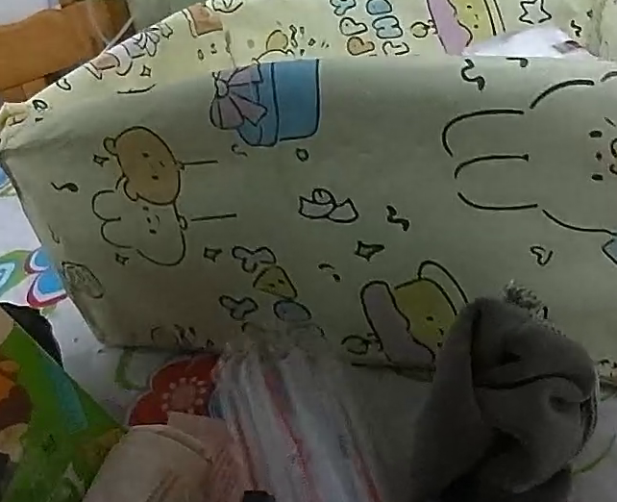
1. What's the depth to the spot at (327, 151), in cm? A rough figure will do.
I'd say 14cm.
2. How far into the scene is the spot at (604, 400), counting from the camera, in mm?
155mm or so.
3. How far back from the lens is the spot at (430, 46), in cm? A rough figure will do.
About 25cm from the camera.
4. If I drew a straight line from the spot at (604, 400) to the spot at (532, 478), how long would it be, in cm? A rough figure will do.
roughly 8cm
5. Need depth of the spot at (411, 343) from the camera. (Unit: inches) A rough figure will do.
Estimated at 7in.
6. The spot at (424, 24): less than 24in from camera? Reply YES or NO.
YES
